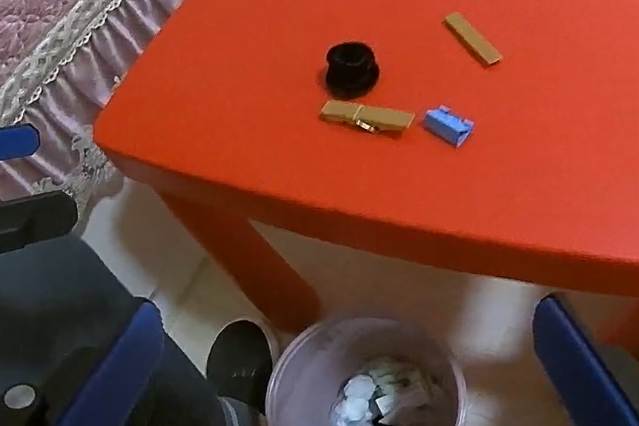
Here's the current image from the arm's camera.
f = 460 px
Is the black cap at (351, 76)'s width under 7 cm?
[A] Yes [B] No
A
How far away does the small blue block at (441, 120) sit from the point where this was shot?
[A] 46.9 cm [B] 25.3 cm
B
